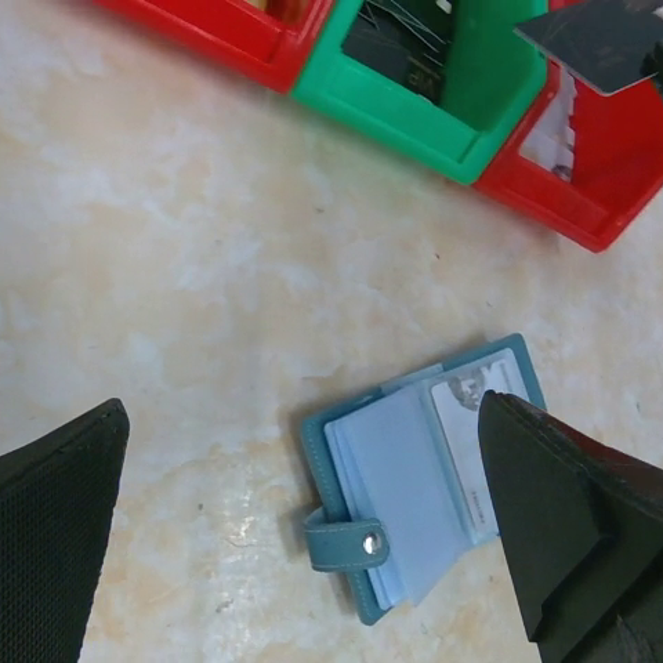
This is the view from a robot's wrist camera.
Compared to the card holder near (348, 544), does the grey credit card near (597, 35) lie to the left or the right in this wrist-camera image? Right
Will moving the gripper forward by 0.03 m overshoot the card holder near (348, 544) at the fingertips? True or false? True
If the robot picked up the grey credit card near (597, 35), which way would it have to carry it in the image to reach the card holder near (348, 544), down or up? Down
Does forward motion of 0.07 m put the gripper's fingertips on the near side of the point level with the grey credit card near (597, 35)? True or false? True
